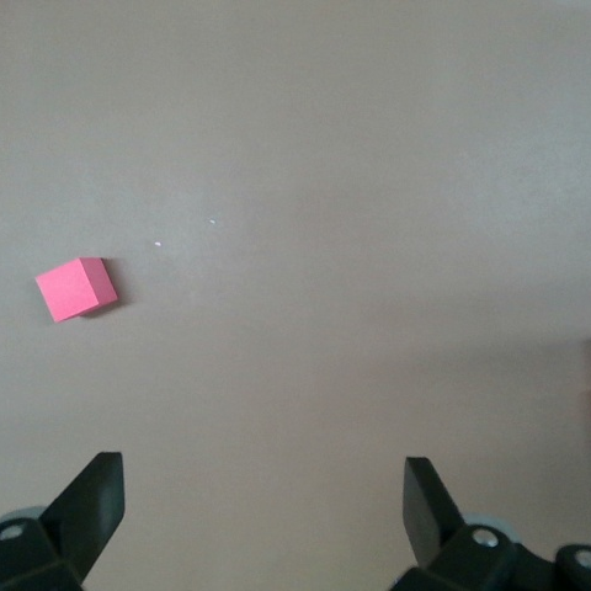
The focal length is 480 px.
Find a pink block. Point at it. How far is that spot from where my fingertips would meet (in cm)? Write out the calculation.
Where the fingertips would meet: pixel (264, 481), depth ≈ 16.4 cm
Pink block: pixel (75, 288), depth ≈ 57.3 cm
Ahead = object depth - fingertip depth = 57.3 - 16.4 = 40.9 cm
Right of the fingertips ≈ -25.3 cm
Down from the fingertips ≈ -7.7 cm
Total distance = √(ahead² + right² + down²) = √(40.9² + (-25.3)² + (-7.7)²) = 48.7 cm
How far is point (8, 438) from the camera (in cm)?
64.5
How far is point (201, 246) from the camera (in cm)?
61.5
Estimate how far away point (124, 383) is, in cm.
63.4
